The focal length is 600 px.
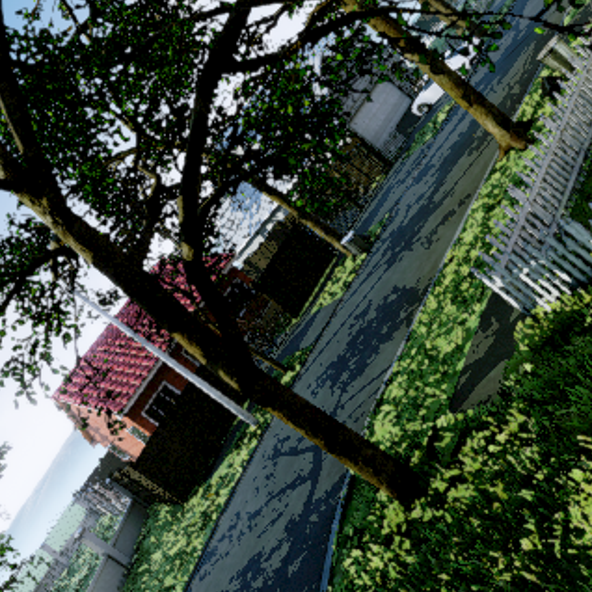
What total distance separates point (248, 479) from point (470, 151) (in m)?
12.7

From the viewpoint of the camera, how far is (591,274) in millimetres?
8519

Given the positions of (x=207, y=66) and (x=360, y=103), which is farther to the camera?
(x=360, y=103)

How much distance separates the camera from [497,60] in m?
26.6

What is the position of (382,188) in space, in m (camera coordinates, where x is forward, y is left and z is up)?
(29.64, -4.02, 5.09)

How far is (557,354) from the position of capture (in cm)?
823

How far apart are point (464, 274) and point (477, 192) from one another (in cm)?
428

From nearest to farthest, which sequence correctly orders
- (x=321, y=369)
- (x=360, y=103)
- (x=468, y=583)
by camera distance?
(x=468, y=583) → (x=321, y=369) → (x=360, y=103)

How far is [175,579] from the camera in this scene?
16.4m

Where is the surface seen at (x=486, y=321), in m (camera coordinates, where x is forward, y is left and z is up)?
(10.95, -3.31, -0.48)

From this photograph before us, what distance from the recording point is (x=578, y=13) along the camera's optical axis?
20119mm

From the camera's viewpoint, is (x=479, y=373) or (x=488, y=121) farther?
(x=488, y=121)

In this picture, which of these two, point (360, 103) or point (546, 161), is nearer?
point (546, 161)

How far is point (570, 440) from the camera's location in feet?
23.5

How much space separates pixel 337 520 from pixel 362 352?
235 inches

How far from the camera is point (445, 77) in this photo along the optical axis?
16010 millimetres

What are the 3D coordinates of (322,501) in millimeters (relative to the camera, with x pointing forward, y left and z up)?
(11928, -498, -4161)

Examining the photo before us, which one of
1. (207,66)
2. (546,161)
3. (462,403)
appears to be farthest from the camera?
(546,161)

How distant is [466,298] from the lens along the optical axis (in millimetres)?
12374

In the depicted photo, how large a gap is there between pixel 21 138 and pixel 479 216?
11.1 meters

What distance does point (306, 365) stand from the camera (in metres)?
20.4

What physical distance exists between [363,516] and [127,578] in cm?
1591

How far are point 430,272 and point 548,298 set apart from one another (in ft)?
21.5
